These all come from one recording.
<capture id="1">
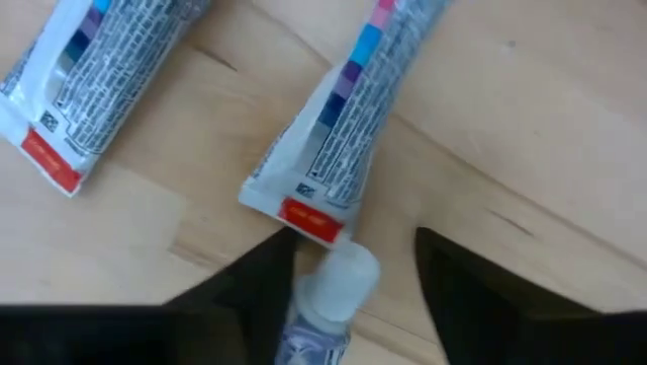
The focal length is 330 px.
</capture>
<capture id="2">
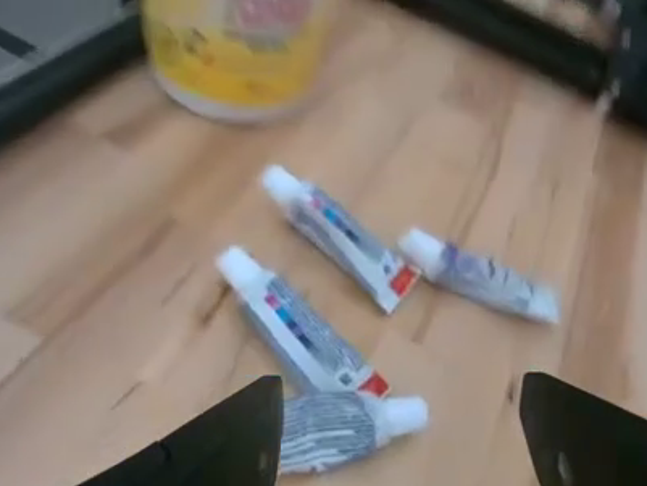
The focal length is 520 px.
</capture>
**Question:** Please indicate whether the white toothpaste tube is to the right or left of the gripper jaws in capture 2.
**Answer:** Right

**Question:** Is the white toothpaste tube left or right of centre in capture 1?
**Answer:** Left

